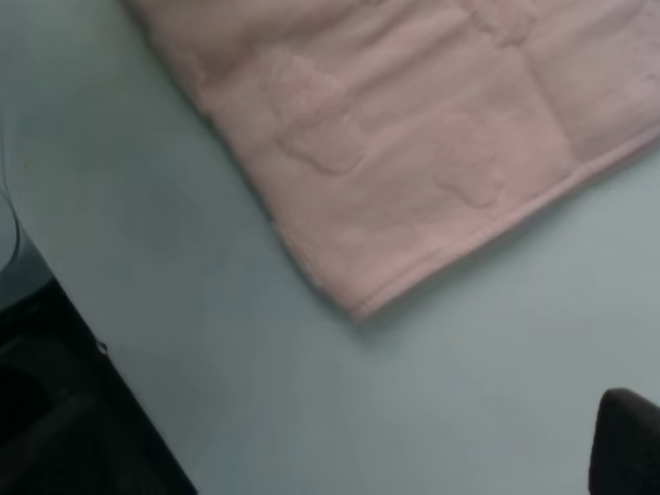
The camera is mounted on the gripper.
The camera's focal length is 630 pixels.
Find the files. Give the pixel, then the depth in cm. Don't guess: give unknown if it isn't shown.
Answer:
unknown
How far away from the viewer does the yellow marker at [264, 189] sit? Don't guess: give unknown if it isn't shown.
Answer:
unknown
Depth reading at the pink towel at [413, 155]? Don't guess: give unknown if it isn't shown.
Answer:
26.4 cm.
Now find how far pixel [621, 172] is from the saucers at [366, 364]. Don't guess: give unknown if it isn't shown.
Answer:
unknown
